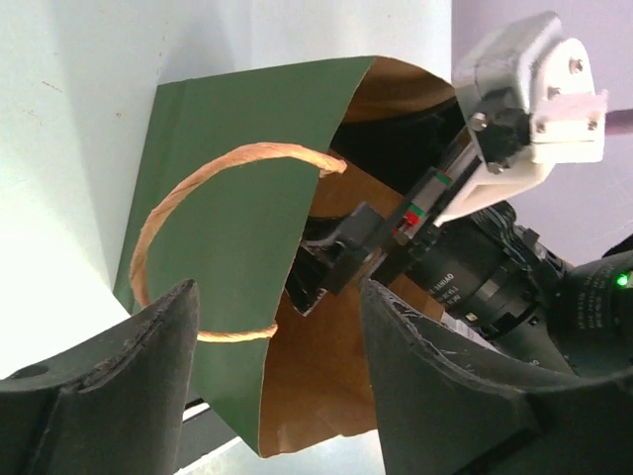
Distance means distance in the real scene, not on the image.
From pixel x=174, y=69 to pixel x=129, y=234 it is 16.6 centimetres.
Straight-line distance, pixel x=543, y=80 to pixel x=114, y=381: 15.2 centimetres.
The picture puts pixel x=114, y=381 at a depth of 7.4 centimetres.
The range from the camera to pixel x=600, y=22 is 59.2 centimetres.
From the camera's viewpoint, the farther of pixel x=158, y=416 and pixel x=543, y=80 is pixel x=543, y=80.
Going straight from pixel x=436, y=48 to pixel x=600, y=22 covers 20.6 centimetres.
Checking pixel x=436, y=48 against pixel x=129, y=234, the farther from the camera turns out to be pixel x=436, y=48.
From the viewpoint of this photo, pixel x=174, y=69 is 40.5 centimetres away.
